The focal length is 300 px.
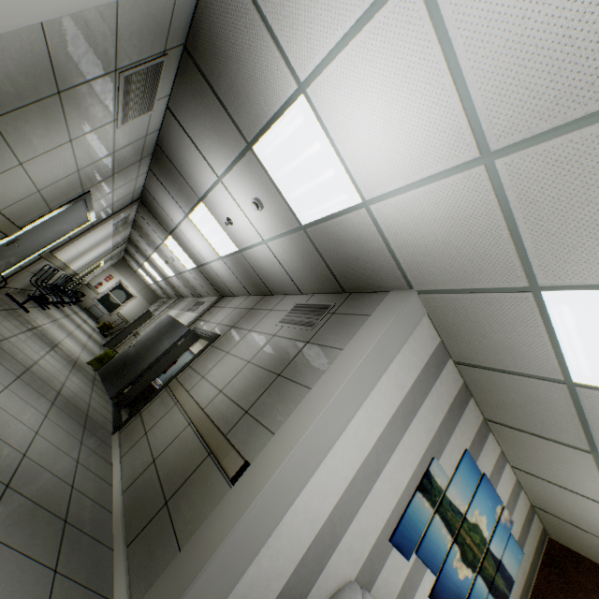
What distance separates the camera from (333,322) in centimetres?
340

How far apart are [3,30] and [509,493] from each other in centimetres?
642

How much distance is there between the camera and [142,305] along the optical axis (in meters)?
17.7

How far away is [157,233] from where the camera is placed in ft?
26.2

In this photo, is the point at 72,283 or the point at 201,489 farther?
the point at 72,283

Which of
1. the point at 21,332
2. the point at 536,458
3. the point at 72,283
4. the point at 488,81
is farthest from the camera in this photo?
the point at 72,283

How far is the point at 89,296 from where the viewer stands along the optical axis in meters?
16.3

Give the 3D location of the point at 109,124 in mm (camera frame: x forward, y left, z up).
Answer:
(3158, 1999, 1851)

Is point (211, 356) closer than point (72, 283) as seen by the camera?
Yes

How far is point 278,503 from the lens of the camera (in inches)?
83.4

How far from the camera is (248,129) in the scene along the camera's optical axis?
2.95m

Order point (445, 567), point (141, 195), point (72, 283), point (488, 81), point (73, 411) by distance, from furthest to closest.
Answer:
point (72, 283)
point (141, 195)
point (73, 411)
point (445, 567)
point (488, 81)

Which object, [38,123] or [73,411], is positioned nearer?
[38,123]

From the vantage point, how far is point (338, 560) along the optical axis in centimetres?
245

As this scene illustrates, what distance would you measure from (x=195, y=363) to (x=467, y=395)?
401 cm

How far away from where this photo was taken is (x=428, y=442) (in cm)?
308

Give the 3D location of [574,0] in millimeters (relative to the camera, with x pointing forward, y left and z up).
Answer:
(1192, -1094, 1191)

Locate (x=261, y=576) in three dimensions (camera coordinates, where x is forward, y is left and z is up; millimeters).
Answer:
(2080, 263, -1921)

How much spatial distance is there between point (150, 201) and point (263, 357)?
4937 millimetres

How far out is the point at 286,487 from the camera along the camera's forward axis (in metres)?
2.15

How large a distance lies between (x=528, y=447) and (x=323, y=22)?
4509mm

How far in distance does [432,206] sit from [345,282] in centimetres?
156

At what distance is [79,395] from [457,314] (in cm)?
558
